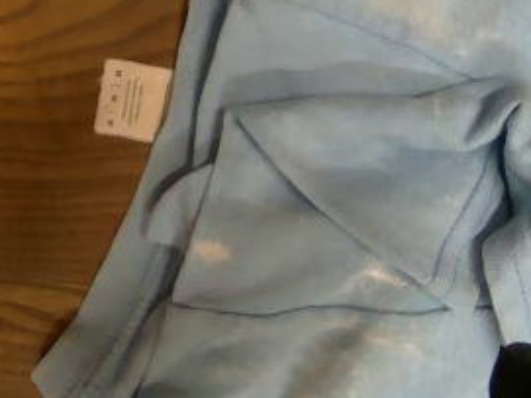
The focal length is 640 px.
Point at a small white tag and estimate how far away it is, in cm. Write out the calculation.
Location: (136, 83)
Opposite edges: (125, 138), (138, 65)
Apparent size = √((138 - 125)² + (138 - 65)²) = 74 px
Physical size ≈ 2.6 cm
Depth = focal length × physical size / apparent size = 640 × 2.6 / 74 = 22.5 cm
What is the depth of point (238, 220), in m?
0.202
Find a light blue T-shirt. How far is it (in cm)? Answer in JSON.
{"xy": [484, 157], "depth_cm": 20.2}
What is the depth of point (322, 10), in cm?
21.6
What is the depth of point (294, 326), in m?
0.209
